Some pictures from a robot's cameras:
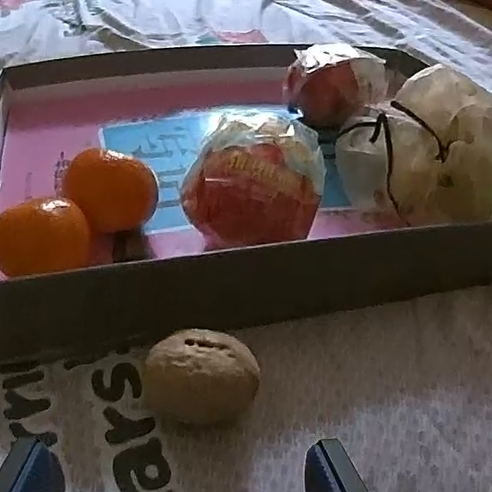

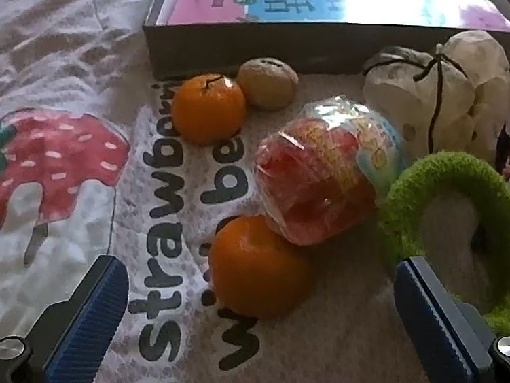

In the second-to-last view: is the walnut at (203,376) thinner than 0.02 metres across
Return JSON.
{"value": false}
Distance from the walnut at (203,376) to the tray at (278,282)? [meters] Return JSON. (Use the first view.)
{"value_m": 0.052}
